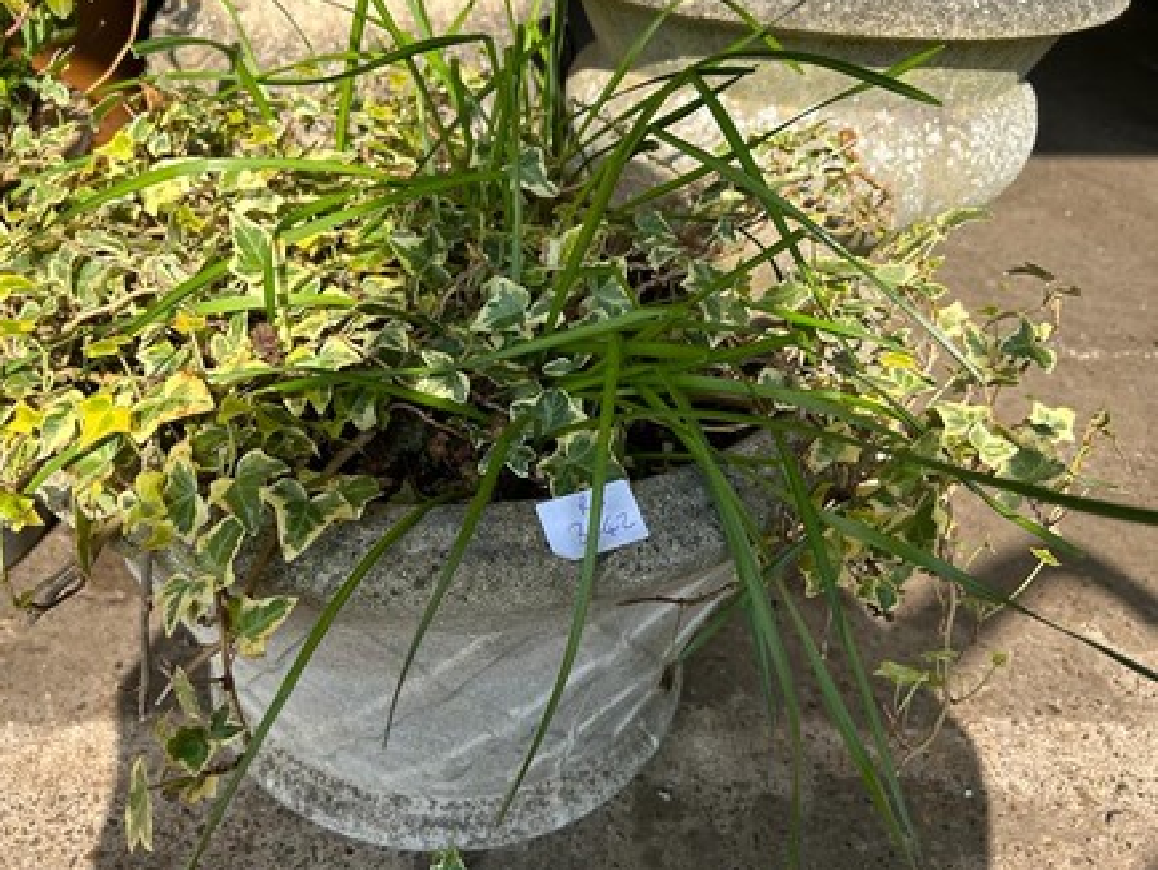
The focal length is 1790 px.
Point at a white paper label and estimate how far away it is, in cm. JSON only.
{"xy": [574, 521], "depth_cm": 94.2}
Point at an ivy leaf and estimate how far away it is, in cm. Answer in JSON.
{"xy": [316, 511], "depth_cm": 93.3}
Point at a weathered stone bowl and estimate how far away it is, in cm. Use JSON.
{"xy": [478, 671], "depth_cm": 104.8}
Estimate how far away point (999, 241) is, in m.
1.961
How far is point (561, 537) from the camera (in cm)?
94.2
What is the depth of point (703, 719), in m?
1.301
